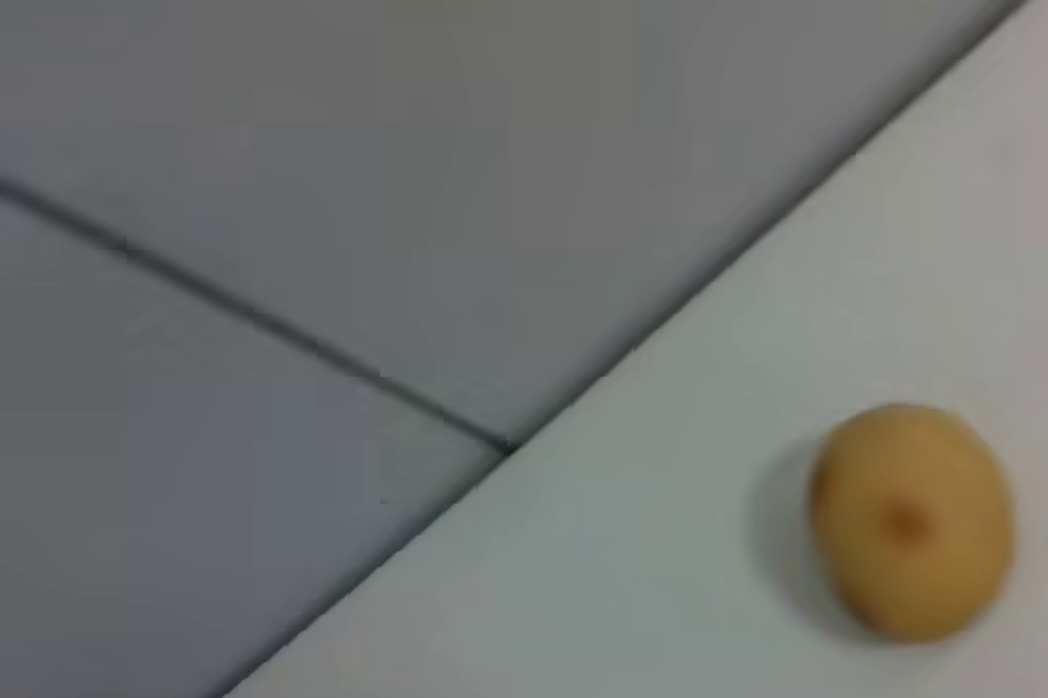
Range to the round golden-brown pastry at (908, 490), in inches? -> The depth is 14.1 inches.
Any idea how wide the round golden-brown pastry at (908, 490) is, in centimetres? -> Close to 6.1 centimetres.
